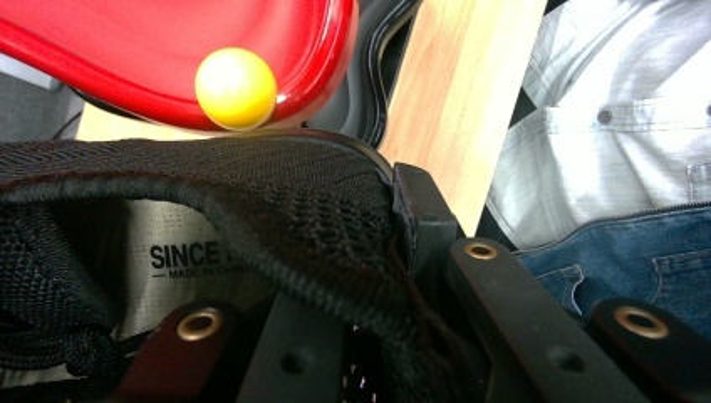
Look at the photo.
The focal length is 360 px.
* **camera depth of the spot at (565,175):** 44.6 cm
* **range to the spot at (594,204):** 43.2 cm
* **the spot at (421,78) observed depth:** 46.9 cm
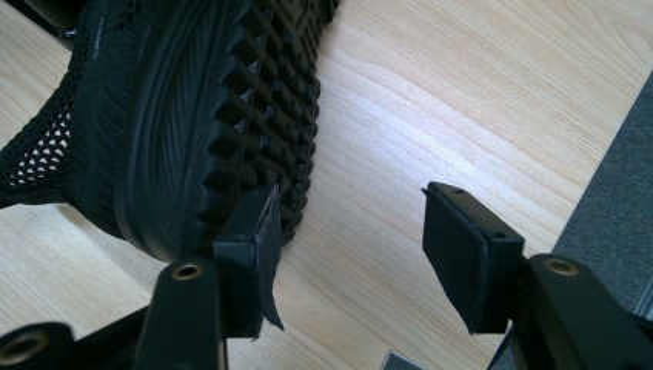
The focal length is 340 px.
* **camera depth of the spot at (513,26):** 19.7 cm
* **range to the spot at (128,93):** 10.3 cm
* **the spot at (613,111) observed depth:** 18.7 cm
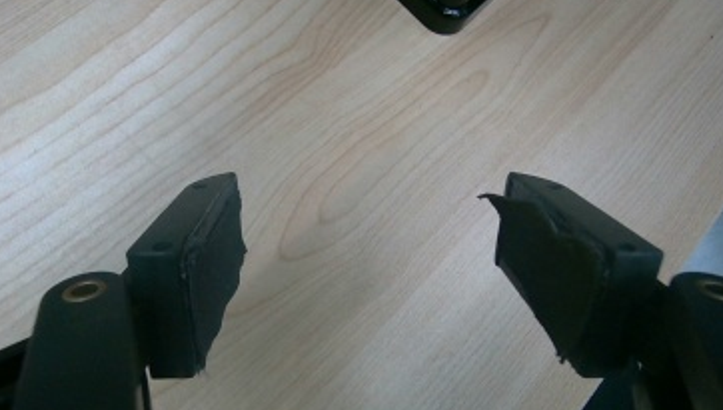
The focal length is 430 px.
* **camera depth of the spot at (590,327):** 7.6 cm
* **range to the spot at (168,139):** 16.8 cm
* **the spot at (70,85) observed depth:** 16.4 cm
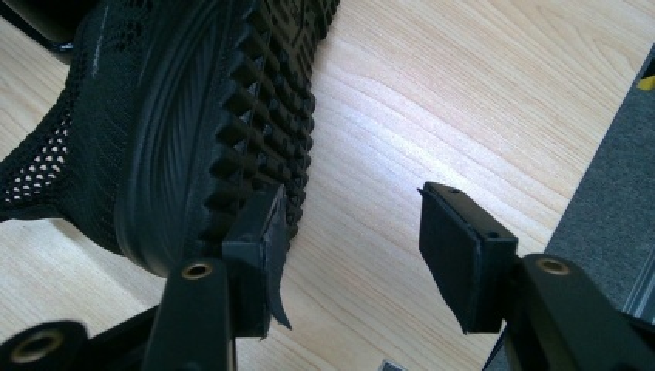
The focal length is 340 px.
* **camera depth of the spot at (484,93):** 19.6 cm
* **range to the spot at (492,107):** 19.5 cm
* **the spot at (226,25) observed depth:** 9.9 cm
